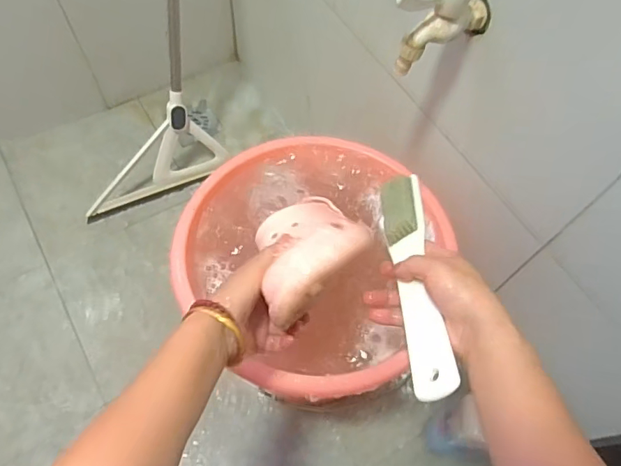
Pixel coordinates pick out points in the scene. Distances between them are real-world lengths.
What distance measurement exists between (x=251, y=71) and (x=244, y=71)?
0.028 metres

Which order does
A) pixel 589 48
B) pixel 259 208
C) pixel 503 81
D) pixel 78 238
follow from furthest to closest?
pixel 78 238 → pixel 259 208 → pixel 503 81 → pixel 589 48

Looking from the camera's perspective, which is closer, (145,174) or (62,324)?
(62,324)

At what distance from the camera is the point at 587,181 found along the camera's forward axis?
470 mm

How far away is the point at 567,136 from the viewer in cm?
46.8

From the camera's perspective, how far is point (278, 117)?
1099mm

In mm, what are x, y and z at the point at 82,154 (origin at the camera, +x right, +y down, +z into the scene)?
(-510, -176, 1112)

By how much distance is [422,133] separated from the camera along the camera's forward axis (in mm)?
666

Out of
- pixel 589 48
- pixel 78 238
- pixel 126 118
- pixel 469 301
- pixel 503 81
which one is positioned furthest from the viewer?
pixel 126 118

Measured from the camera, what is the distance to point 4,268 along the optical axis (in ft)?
3.029

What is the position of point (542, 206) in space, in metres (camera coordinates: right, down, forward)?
(0.249, -0.029, 0.532)

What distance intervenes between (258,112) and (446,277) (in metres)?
0.836

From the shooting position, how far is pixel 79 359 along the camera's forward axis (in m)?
0.840

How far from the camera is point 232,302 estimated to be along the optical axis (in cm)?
42.0

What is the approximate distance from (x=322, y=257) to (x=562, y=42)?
0.278 metres

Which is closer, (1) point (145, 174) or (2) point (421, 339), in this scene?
(2) point (421, 339)

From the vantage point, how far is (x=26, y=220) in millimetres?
979

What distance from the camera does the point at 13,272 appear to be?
91.8cm

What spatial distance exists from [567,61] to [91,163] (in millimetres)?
969

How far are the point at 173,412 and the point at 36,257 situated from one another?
73.0 centimetres

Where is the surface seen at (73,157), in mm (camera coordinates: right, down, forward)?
(-528, -169, 1107)

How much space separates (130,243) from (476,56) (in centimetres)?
72.9

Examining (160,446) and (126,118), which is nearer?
(160,446)
